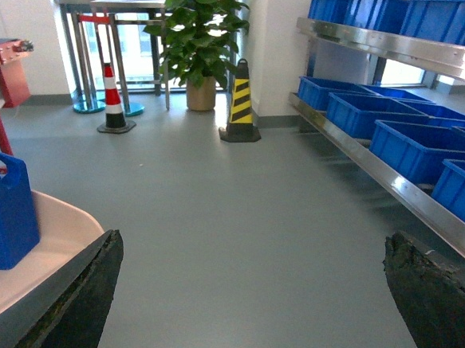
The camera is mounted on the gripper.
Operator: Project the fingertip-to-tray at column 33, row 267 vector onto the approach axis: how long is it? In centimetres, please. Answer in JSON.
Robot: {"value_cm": 9.9}
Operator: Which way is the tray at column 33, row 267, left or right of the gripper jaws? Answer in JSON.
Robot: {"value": "left"}
